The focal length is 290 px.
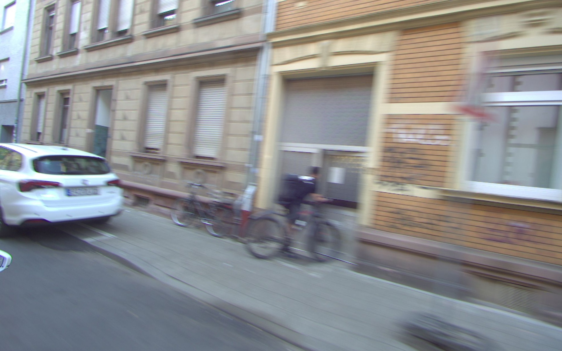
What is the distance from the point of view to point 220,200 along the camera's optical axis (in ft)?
19.4

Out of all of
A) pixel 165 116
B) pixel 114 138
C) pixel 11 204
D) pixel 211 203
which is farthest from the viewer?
pixel 114 138

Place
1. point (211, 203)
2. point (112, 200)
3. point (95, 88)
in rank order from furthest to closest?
point (95, 88)
point (211, 203)
point (112, 200)

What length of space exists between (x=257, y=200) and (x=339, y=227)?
5.92 feet

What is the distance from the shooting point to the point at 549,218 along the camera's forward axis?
3.79 m

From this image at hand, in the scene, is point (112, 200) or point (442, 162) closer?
point (442, 162)

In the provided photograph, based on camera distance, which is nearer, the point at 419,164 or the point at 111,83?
the point at 419,164

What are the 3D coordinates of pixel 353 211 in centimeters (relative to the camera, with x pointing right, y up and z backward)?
(133, -50, -539)

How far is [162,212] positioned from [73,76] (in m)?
6.88

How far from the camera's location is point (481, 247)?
4.12m

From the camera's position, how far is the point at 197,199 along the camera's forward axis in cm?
691

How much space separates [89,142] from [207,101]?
542 centimetres

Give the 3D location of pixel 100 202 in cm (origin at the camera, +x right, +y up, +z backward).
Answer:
(-329, -34, -523)

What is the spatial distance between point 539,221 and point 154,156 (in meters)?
8.03

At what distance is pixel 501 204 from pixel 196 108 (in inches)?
258

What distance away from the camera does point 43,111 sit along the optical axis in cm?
1224

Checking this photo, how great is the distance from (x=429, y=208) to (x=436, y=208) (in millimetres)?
101

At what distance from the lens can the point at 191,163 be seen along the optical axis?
280 inches

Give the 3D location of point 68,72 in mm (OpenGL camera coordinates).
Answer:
(-7810, 3886, -10528)

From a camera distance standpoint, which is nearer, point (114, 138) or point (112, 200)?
point (112, 200)

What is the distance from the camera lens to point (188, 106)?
7.33 metres

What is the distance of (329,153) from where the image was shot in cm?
574

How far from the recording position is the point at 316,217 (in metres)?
5.14
